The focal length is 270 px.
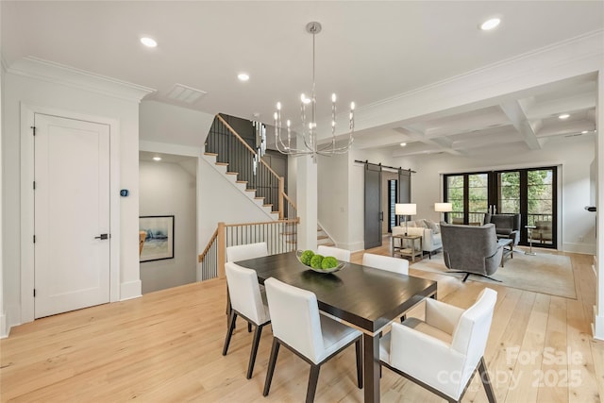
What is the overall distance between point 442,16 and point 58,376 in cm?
417

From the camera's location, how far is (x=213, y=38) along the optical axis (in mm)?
2482

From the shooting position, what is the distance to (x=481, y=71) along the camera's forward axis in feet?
9.95

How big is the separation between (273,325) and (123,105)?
11.4ft

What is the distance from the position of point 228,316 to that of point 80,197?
91.7 inches

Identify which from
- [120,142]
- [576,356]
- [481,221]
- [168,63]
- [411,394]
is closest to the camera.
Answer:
[411,394]

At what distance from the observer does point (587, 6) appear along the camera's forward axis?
81.4 inches

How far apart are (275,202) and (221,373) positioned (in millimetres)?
5738

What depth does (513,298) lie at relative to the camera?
361 cm

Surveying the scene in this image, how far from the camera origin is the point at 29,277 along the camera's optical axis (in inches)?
115

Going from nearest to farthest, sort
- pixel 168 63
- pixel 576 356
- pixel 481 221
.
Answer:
pixel 576 356 → pixel 168 63 → pixel 481 221

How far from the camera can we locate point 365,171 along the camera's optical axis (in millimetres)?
7375

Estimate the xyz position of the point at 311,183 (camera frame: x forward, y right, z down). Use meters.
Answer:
(5.45, 0.20, -0.37)

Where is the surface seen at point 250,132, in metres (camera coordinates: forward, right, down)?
(8.36, -1.61, -2.16)

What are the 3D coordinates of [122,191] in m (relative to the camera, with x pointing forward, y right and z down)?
(3.51, -2.36, -0.14)

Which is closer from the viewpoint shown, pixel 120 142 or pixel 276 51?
pixel 276 51

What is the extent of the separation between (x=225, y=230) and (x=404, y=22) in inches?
154

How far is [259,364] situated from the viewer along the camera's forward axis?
2.21 meters

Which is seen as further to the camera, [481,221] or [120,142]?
[481,221]

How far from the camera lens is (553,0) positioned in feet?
6.60

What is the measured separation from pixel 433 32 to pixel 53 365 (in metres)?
4.31

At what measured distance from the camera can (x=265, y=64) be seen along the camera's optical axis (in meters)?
2.96

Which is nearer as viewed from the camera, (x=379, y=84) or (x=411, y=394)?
(x=411, y=394)
